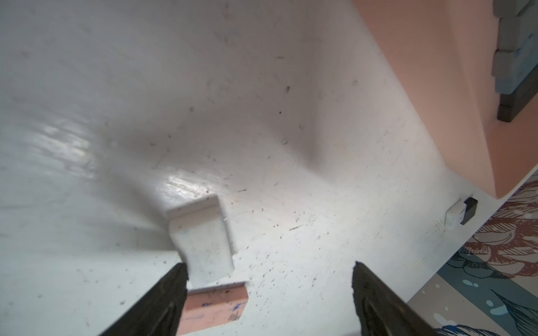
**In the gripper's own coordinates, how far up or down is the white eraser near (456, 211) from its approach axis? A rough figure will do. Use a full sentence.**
The up/down offset of the white eraser near (456, 211) from the tool axis, in the gripper's own frame, is 83 mm down.

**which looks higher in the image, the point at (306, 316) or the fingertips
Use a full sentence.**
In the image, the fingertips appear higher than the point at (306, 316).

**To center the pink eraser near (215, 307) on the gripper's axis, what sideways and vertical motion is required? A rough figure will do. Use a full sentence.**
To center the pink eraser near (215, 307) on the tool axis, the gripper moves 35 mm to the left and 49 mm down.

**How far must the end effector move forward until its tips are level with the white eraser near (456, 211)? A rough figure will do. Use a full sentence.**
Only counting the approach direction, the white eraser near (456, 211) is forward of the fingertip plane by 140 mm.

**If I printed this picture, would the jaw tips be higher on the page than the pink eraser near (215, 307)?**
Yes.

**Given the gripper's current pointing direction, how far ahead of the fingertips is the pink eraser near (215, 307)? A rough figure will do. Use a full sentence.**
The remaining forward travel before the fingers are even with the pink eraser near (215, 307) is 10 mm.

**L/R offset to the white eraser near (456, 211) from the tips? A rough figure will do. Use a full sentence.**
The off-center distance of the white eraser near (456, 211) from the gripper centerline is 259 mm to the right.

